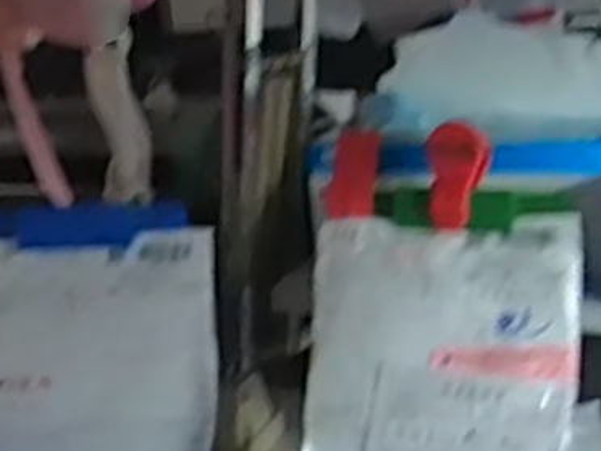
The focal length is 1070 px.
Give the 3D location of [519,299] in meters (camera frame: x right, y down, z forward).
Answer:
(0.116, 0.039, 0.563)

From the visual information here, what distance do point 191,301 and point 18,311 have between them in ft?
0.330

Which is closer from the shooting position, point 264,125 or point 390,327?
point 390,327

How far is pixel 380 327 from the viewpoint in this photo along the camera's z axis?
58.6 cm

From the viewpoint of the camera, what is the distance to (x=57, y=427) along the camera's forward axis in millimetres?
600

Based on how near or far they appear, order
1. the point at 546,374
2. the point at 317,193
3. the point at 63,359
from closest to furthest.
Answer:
the point at 546,374
the point at 63,359
the point at 317,193

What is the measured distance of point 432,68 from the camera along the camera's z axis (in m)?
0.712

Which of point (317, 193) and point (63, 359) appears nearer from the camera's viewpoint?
point (63, 359)

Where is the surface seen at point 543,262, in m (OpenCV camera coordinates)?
(0.128, 0.020, 0.562)

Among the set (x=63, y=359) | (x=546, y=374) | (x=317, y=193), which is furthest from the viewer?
(x=317, y=193)

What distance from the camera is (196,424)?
58.4 cm

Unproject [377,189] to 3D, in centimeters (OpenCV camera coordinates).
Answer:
(4.4, -2.1, 61.7)

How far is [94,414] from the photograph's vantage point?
0.597 meters

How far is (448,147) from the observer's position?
0.581 meters

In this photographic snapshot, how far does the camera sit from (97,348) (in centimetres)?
59.6

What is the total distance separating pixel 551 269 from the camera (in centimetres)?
55.9

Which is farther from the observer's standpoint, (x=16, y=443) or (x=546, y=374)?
(x=16, y=443)

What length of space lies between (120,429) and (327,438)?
11.6cm

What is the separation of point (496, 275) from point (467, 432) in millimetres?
85

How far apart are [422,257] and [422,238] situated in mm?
11

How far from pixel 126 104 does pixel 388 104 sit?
0.601 ft

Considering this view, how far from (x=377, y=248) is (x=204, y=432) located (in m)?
0.139

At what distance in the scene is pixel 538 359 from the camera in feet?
1.799
